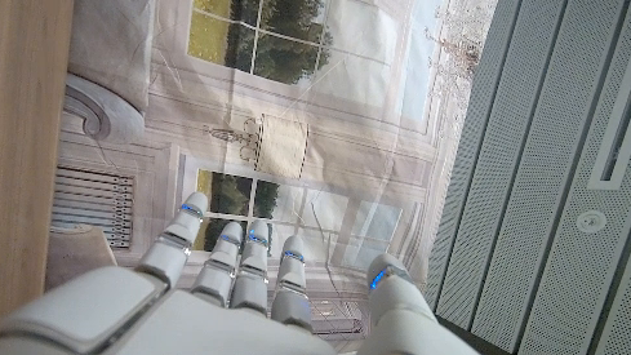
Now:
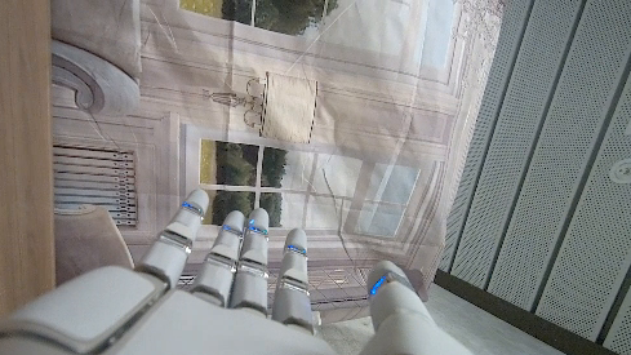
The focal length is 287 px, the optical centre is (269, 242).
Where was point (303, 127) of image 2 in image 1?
[295, 164]
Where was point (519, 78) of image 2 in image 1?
[492, 133]
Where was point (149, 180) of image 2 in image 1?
[145, 204]
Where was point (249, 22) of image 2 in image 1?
[249, 70]
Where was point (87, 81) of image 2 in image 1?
[96, 111]
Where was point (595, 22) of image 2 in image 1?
[555, 91]
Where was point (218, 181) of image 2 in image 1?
[212, 209]
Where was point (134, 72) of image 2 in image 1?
[141, 106]
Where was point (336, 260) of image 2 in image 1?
[323, 292]
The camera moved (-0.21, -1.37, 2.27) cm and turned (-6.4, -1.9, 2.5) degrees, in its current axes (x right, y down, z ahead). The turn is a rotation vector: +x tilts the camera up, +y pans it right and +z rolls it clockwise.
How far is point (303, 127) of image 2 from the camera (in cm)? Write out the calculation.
In image 1: (295, 164)
Lens distortion: small, but non-square pixels can throw off triangulation
Depth by eye ≈ 60.2 cm
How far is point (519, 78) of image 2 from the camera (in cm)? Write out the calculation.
In image 1: (492, 133)
Lens distortion: small, but non-square pixels can throw off triangulation
Depth by eye ≈ 124.4 cm
